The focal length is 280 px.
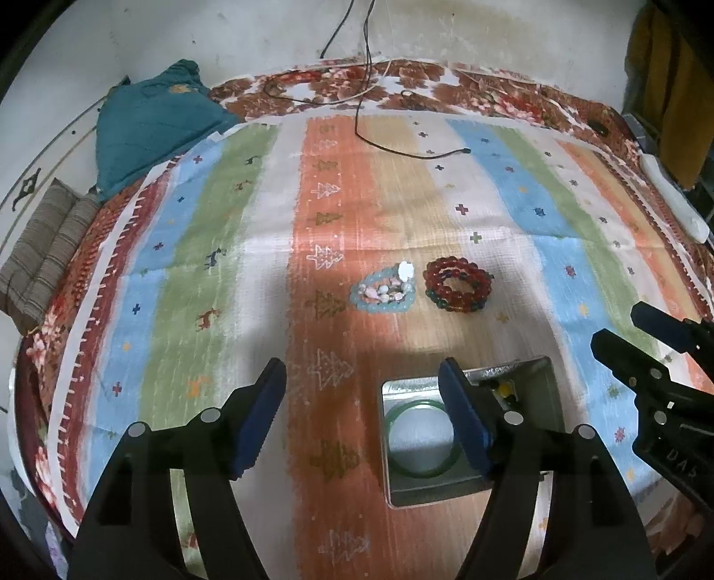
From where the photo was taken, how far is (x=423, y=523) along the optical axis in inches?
6.54

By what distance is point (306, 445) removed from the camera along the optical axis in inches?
7.85

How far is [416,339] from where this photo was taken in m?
0.263

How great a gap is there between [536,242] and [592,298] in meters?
0.115

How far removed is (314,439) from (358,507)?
0.232 feet

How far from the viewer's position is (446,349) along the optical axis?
0.842 feet

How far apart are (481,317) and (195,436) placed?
0.278 m

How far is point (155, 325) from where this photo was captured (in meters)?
0.266

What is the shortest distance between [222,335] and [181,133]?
56.4 centimetres

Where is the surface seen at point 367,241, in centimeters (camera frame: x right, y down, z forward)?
(0.7, -6.4, 32.6)

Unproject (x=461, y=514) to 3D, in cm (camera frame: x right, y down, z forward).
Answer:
(8.6, 19.0, 16.8)

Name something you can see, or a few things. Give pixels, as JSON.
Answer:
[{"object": "green bangle", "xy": [421, 440]}]

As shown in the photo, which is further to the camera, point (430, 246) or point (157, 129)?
point (157, 129)

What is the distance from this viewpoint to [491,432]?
0.069 m

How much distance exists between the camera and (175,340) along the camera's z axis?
0.258 metres

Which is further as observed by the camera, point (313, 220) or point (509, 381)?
point (313, 220)

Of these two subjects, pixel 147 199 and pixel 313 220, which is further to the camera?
pixel 147 199

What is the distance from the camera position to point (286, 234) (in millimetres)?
329
